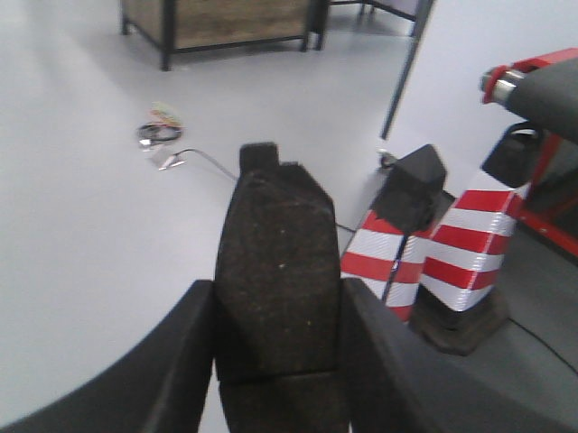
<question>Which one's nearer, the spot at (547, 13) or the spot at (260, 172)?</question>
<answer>Should be the spot at (260, 172).</answer>
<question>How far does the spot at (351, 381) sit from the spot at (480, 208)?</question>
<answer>It's about 123 cm.</answer>
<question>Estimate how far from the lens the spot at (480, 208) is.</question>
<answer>Close to 122 cm.</answer>
